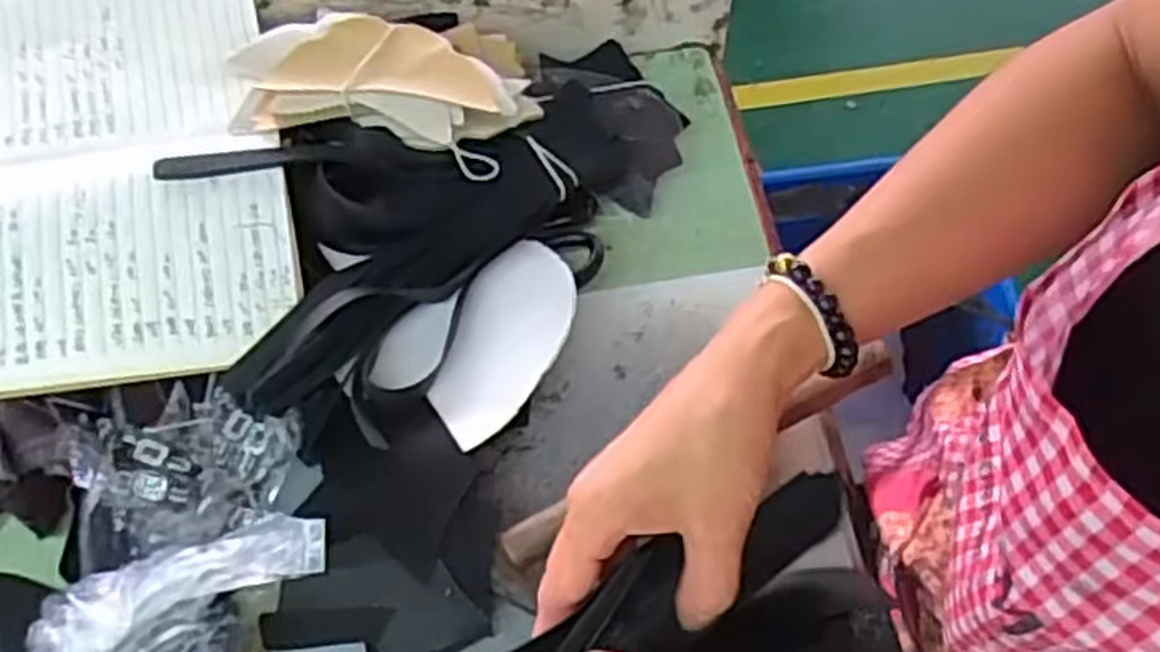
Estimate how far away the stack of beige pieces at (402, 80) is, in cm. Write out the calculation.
Edges: (232, 71), (536, 101)
Real size ≈ 18.3 cm
Size in the image = √((536 − 232)² + (101 − 71)²) = 305 px
Focal length ≈ 960 px
Distance = focal length × real size / size in the image = 960 × 18.3 / 305 = 57.6 cm
